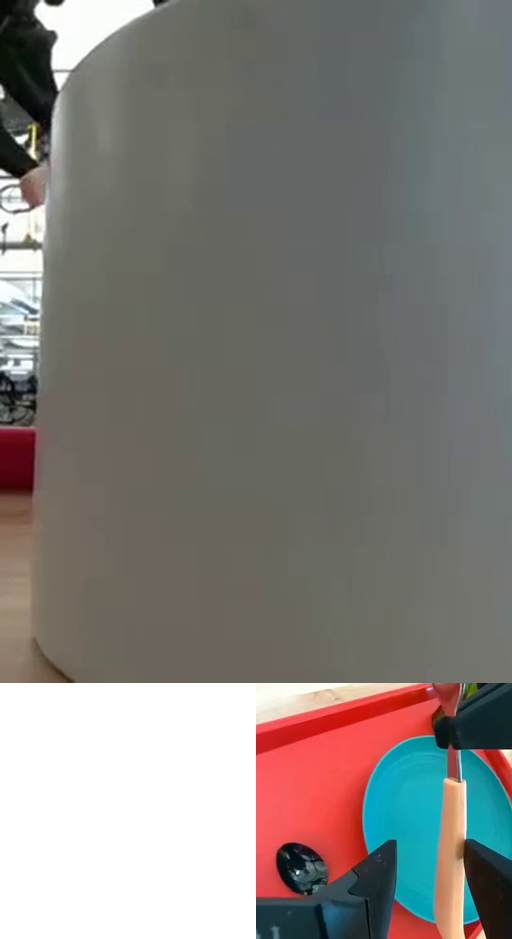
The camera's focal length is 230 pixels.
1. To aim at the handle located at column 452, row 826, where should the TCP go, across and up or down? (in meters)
0.009 metres right and 0.014 metres up, roughly.
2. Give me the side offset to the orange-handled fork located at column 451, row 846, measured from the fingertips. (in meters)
Approximately 0.009 metres right.
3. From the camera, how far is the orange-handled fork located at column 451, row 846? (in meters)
It's roughly 0.106 metres from the lens.
